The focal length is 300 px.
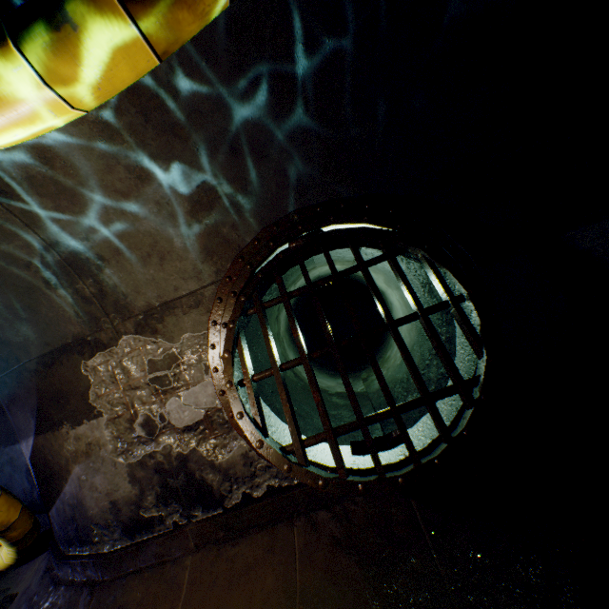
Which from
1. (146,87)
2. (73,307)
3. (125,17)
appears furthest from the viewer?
(73,307)

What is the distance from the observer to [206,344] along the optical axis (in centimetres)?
360

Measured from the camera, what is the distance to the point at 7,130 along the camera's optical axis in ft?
5.07

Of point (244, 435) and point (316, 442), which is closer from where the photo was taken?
point (316, 442)

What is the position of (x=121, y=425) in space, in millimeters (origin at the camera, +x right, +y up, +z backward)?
(-2229, -1476, -3705)

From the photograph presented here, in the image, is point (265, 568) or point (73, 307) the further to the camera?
point (73, 307)

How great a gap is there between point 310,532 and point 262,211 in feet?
11.1

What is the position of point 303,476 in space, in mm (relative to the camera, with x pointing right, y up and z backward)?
(-12, -1418, -2514)

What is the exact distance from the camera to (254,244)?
3342 millimetres

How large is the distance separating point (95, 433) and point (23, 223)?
250 cm

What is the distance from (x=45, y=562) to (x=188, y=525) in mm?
3172

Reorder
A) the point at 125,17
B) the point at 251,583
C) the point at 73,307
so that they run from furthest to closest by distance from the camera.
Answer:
the point at 73,307
the point at 251,583
the point at 125,17

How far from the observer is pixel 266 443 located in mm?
2676

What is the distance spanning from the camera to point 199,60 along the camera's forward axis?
239 centimetres

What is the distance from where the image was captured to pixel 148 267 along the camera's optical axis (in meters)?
3.43

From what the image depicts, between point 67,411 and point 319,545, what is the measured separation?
10.9ft

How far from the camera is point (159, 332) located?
362 cm

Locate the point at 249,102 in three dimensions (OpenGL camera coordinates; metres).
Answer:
(-0.49, 1.80, -2.70)

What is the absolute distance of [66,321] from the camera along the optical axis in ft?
11.8

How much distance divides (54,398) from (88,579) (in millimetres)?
2245

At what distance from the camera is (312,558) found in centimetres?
294

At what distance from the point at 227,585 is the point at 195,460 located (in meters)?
1.24

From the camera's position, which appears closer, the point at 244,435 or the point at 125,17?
the point at 125,17
